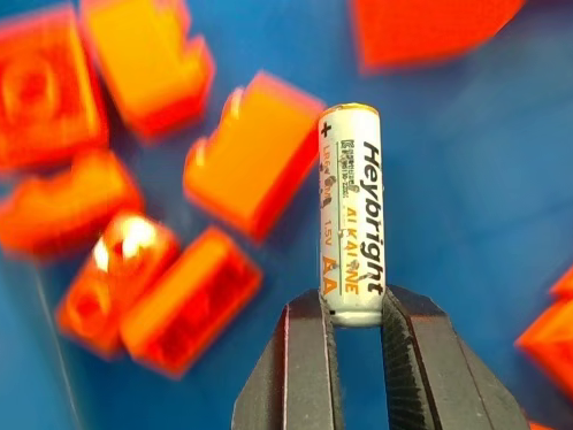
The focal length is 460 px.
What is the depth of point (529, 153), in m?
0.13
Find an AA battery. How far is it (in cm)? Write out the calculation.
Location: (350, 213)
Opposite edges: (351, 104), (353, 325)
Span in the image = √((353 − 351)² + (325 − 104)²) = 221 px
Real span ≈ 5.0 cm
Depth = focal length × real span ÷ span in the image = 460 × 5.0 ÷ 221 = 10.4 cm
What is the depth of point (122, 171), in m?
0.11
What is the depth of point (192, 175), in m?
0.11
